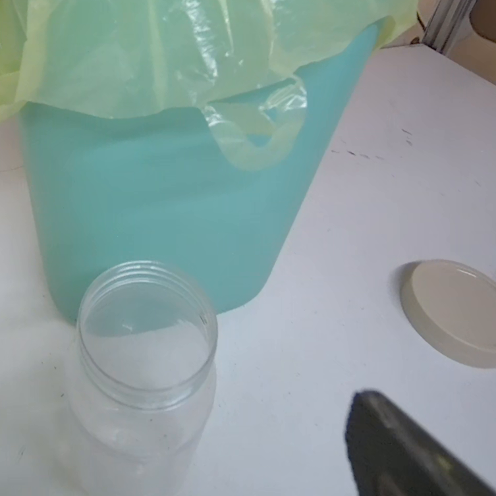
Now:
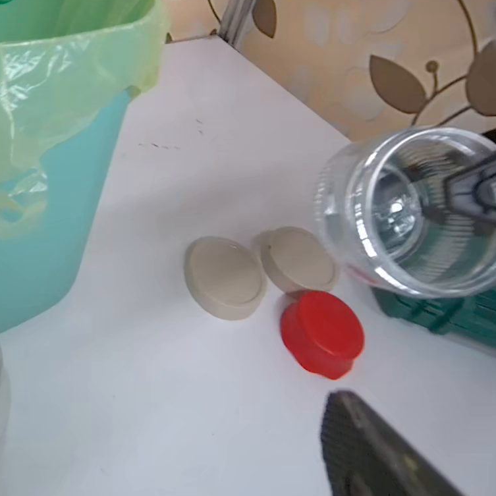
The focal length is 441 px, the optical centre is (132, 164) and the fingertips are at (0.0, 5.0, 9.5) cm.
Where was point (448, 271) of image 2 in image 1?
out of view
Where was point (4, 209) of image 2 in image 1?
[249, 131]
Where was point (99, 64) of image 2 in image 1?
out of view
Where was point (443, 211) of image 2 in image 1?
out of view
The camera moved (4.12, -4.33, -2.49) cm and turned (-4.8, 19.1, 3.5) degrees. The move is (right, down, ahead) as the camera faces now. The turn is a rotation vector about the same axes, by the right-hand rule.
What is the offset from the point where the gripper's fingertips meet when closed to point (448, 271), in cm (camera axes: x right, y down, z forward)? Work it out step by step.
In image 1: out of view, so can't triangulate
Estimated depth ~ 22.4 cm
Right of the camera ~ 16.1 cm
Down from the camera ~ 5.1 cm
From the fingertips = (right, down, depth) - fingertips = (16.1, 5.1, 22.4) - (0.0, 5.0, 9.5) = (16.1, 0.1, 12.9) cm
Between the fingers? no
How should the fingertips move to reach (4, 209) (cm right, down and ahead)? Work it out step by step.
In image 1: (249, 131)
Lens distortion: small
With the camera's turn undone = (249, 131) rotated by (4.8, -19.1, -3.5) degrees = (96, 92)
Disparity in y = 92 - 209 = -117 px
Pixels from centre = 92 - 164 = -72 px
Depth = (focal length * move down - pixels from centre * move ahead) / disparity = (441 * (-4.33) - (-72) * (-2.49)) / (-117) = (-1909.53 - 179.28) / (-117) = -2088.81 / (-117) = 17.9 cm
Right of the camera = (x - centre x) * depth / focal length = (4 - 132) * 17.9 / 441 = -5.2 cm
Down from the camera = (y - centre y) * depth / focal length = (209 - 164) * 17.9 / 441 = 1.8 cm
From the fingertips = (right, down, depth) - fingertips = (-5.2, 1.8, 17.9) - (0.0, 5.0, 9.5) = (-5.2, -3.2, 8.4) cm
Between the fingers? no
